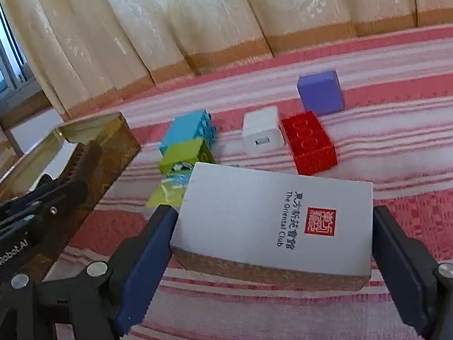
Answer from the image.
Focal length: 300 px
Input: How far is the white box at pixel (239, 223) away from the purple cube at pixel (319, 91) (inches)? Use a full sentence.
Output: From the white box at pixel (239, 223) to the purple cube at pixel (319, 91) it is 7.9 in.
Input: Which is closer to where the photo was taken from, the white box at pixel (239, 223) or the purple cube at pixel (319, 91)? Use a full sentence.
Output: Of the white box at pixel (239, 223) and the purple cube at pixel (319, 91), nearest the camera position is the white box.
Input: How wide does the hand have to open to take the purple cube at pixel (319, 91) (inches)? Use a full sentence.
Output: The width across the purple cube at pixel (319, 91) works out to 1.6 in.
